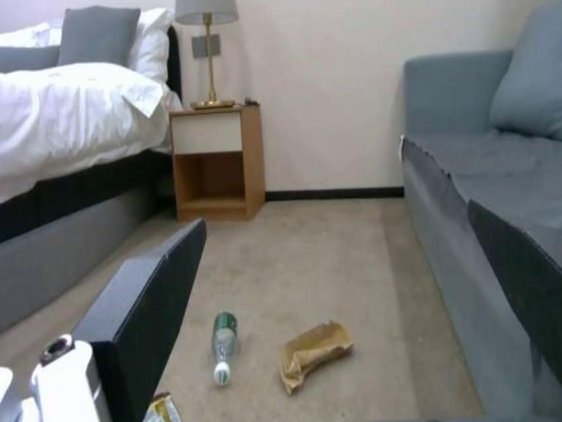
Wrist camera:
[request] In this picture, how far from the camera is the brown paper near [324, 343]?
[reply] Approximately 73.1 cm.
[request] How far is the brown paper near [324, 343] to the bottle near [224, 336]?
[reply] Approximately 22.9 cm.
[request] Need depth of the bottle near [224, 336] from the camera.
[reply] Approximately 74.8 cm.
